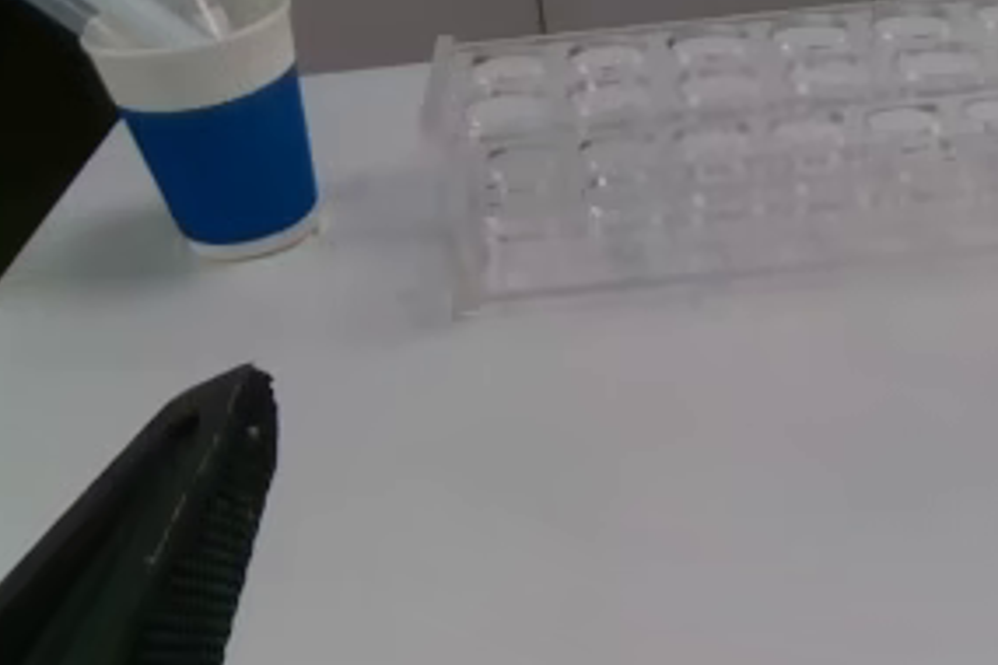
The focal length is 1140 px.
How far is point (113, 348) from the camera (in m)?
0.425
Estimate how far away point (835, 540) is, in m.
0.313
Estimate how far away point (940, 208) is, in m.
0.408
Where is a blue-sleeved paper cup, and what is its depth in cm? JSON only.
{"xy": [211, 99], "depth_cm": 41.6}
